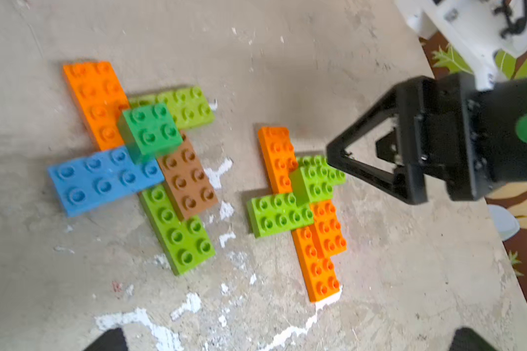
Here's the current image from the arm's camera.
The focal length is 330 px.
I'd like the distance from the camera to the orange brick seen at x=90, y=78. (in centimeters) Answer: About 23.9 cm.
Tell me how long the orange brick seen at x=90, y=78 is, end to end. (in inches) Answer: About 2.5 in.
